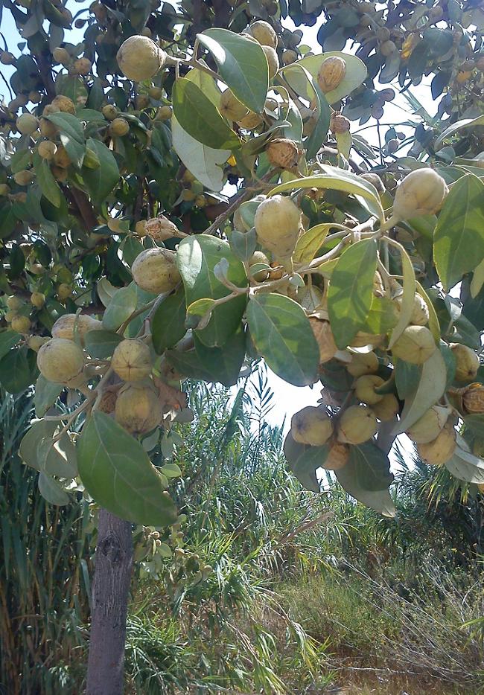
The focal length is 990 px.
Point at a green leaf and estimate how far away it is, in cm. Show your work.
Position in the image: (122, 474)
Edge pixels: (85, 425), (161, 524)
Size in pixels = sqrt((161 - 85)^2 + (524 - 425)^2) = 125 px
Real size: about 6.2 cm
Distance from the camera = focal length * real size / size in pixels = 990 * 6.2 / 125 = 49.1 cm
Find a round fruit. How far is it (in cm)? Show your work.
Position in the image: (278, 225)
Edge pixels: (275, 196), (281, 257)
Size in pixels = sqrt((281 - 275)^2 + (257 - 196)^2) = 61 px
Real size: about 3.0 cm
Distance from the camera = focal length * real size / size in pixels = 990 * 3.0 / 61 = 48.7 cm
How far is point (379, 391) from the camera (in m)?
0.54
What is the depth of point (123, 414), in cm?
53.5
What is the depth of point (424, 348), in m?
0.49
